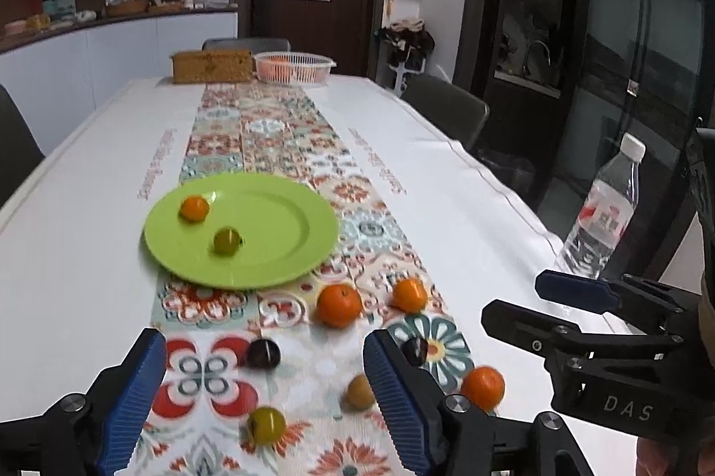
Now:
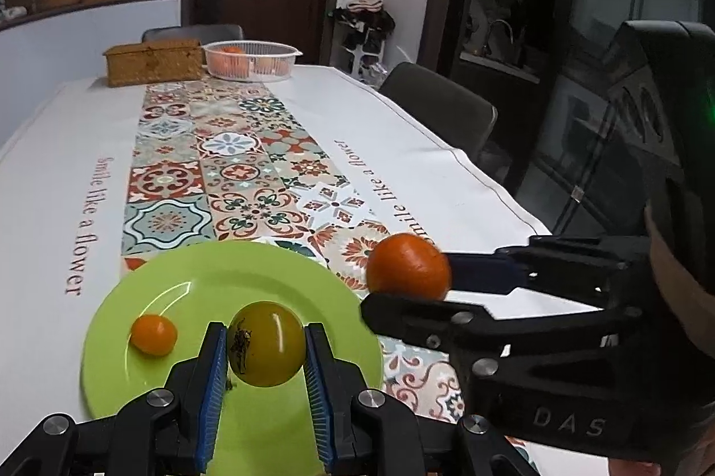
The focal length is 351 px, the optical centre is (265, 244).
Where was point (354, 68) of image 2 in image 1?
[396, 85]
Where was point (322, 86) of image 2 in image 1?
[351, 92]
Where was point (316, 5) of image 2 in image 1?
[363, 24]
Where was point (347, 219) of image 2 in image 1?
[341, 173]
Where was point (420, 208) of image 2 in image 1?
[403, 172]
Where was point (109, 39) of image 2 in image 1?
[174, 45]
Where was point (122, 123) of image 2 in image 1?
[184, 110]
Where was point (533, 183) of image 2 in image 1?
[556, 193]
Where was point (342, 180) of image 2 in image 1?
[344, 152]
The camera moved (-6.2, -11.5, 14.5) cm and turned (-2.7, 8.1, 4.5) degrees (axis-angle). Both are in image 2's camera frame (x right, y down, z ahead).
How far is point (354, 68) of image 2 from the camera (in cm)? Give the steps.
Match in image 1: (396, 85)
Lens distortion: too large to triangulate
Estimated depth ≈ 189.5 cm
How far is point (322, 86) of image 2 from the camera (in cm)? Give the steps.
Match in image 1: (351, 92)
Lens distortion: too large to triangulate
Estimated depth ≈ 83.6 cm
